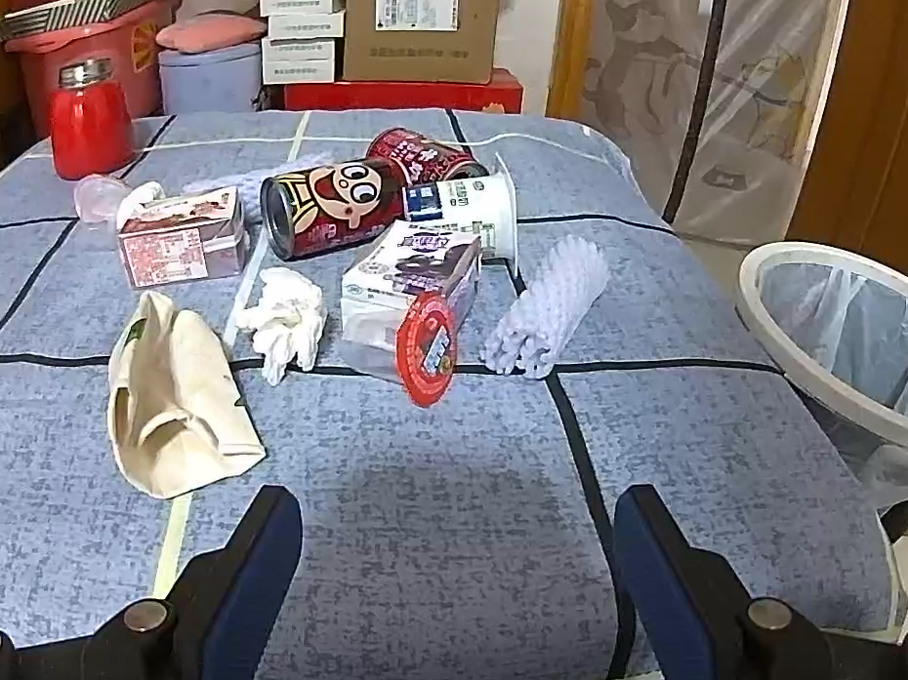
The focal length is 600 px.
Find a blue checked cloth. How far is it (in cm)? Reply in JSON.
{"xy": [455, 669], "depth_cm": 17.2}
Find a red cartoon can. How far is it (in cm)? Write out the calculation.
Location: (324, 207)
Opposite edges: (328, 165), (344, 246)
Apparent size = sqrt((344 - 328)^2 + (246 - 165)^2) = 83 px
Actual size: about 5.0 cm
Depth = focal length * actual size / apparent size = 600 * 5.0 / 83 = 36.1 cm
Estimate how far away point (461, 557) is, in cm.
19.7
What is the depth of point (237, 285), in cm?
32.4
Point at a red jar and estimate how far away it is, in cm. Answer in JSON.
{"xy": [91, 128], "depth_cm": 43.7}
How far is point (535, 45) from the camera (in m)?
1.039
